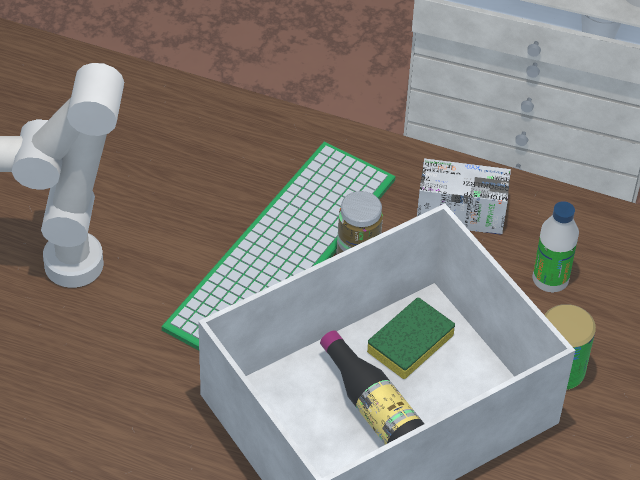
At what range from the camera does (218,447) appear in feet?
8.397

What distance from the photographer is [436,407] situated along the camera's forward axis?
2.609m

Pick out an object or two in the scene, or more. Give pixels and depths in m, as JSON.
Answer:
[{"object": "jar", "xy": [358, 220], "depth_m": 2.666}, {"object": "keyboard", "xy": [281, 237], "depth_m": 2.781}]

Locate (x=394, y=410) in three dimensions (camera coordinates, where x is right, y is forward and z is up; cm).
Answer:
(10.1, 253.1, -23.0)

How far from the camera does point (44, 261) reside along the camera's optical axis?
2720 millimetres

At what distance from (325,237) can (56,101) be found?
0.512 metres

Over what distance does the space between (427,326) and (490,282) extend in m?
0.128

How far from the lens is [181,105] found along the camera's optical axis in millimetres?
2972

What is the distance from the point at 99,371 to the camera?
2.635 meters

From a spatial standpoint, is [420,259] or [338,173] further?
[338,173]

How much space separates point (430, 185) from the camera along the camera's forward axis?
2775 millimetres

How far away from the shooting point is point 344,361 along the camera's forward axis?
102.44 inches

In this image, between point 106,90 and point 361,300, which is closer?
point 106,90

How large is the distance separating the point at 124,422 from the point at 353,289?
1.211 ft

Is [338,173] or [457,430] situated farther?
[338,173]

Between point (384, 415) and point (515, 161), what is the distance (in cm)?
164.1

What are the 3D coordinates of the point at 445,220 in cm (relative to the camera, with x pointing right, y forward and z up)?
(17.6, 263.4, 2.7)

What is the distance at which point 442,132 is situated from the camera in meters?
4.085
